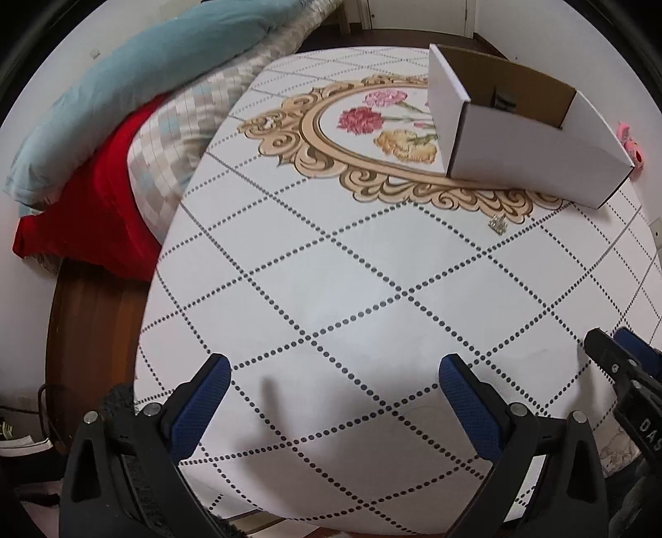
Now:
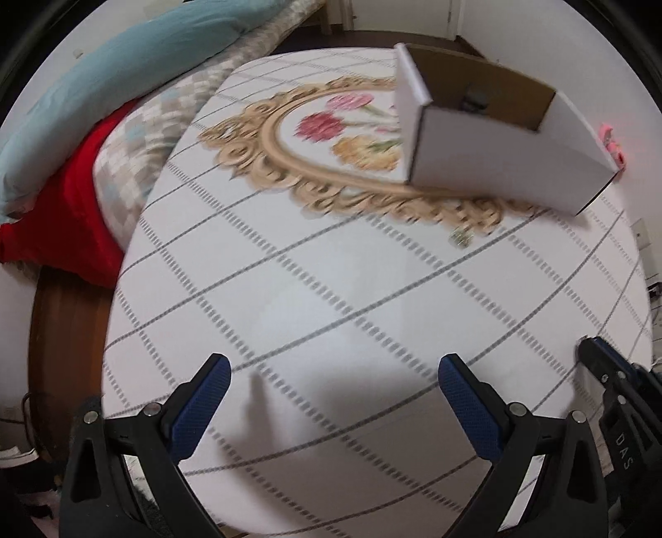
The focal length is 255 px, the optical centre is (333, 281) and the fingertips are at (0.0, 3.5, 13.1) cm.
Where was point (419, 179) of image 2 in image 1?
[457, 171]
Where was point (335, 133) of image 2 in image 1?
[375, 127]
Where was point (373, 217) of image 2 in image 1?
[417, 205]
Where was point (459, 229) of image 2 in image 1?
[494, 218]
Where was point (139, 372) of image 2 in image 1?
[177, 354]
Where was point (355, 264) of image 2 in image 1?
[403, 247]
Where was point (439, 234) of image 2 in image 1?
[476, 221]
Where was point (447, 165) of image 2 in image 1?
[483, 158]
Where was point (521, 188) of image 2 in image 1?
[547, 182]
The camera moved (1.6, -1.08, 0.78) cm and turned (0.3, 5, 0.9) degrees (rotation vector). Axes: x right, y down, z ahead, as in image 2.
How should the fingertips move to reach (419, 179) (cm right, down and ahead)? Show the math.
Same point in image 1: (457, 171)
Lens distortion: too large to triangulate
Depth by eye ≈ 15.5 cm
Right of the camera ≈ 5.8 cm
Down from the camera ≈ -6.9 cm
Offset = (right, down, depth) - fingertips = (5.8, -6.9, 15.5) - (0.0, 3.5, 13.1) = (5.8, -10.4, 2.4) cm
Between the fingers? no
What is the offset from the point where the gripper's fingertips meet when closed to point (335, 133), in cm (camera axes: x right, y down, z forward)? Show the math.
Same point in image 1: (375, 127)
Lens distortion: too large to triangulate
Depth by eye ≈ 18.9 cm
Right of the camera ≈ 0.2 cm
Down from the camera ≈ -12.5 cm
Offset = (right, down, depth) - fingertips = (0.2, -12.5, 18.9) - (0.0, 3.5, 13.1) = (0.2, -16.0, 5.8) cm
Between the fingers? no
